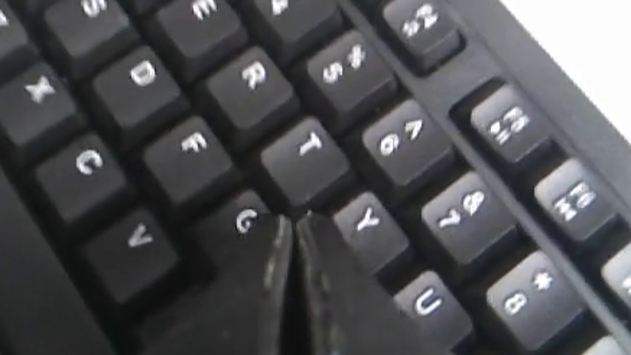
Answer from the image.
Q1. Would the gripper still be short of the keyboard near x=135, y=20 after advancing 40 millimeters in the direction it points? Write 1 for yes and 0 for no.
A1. 1

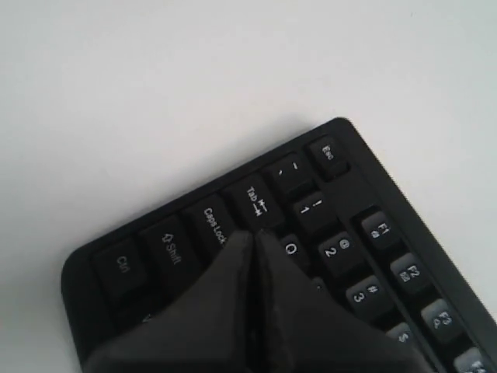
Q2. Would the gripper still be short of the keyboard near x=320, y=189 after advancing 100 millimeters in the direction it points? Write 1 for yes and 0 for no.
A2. 0

